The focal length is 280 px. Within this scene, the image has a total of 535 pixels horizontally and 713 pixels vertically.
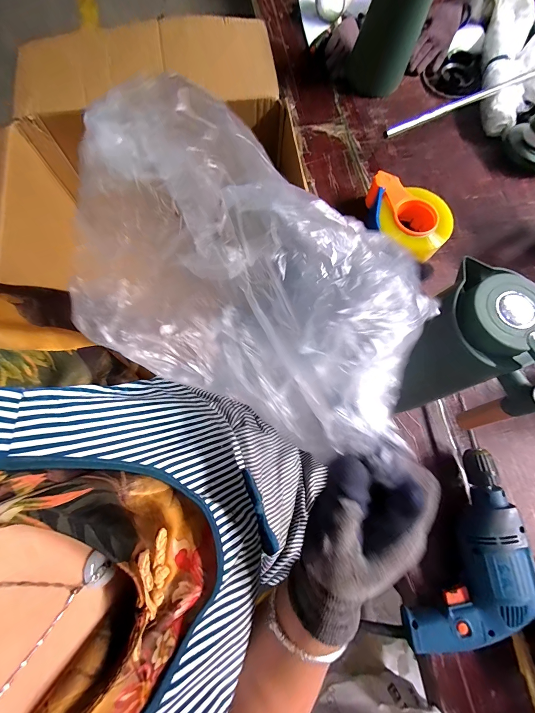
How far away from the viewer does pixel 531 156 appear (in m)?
0.627

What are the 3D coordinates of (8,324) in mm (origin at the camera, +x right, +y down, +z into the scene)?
(-151, -19, 166)

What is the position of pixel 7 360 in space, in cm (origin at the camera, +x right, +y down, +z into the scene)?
(-14.4, 0.2, 15.7)

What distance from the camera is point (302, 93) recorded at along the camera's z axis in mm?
683

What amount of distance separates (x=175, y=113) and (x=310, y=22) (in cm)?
99.1

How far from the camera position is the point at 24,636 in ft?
0.447

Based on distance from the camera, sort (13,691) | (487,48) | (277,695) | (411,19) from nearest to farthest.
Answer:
(13,691), (277,695), (411,19), (487,48)

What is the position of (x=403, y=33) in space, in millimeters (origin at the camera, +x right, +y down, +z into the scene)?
(280, -664, 586)

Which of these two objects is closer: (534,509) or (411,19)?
(534,509)

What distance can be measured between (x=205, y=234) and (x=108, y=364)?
13.1cm

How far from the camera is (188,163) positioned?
0.428 ft

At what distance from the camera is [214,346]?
18.8cm

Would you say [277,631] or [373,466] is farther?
[277,631]

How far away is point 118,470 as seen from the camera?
18.3cm

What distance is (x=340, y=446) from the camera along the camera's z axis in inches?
6.61

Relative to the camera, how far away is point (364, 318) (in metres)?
0.150

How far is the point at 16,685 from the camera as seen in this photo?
0.423 ft

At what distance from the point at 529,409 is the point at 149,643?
1.160 feet

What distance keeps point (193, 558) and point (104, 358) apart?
162mm

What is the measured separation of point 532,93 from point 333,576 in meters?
1.043

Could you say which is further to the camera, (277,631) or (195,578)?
(277,631)

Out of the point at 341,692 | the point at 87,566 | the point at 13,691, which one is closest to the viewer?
the point at 13,691

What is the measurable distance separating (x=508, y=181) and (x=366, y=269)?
771mm
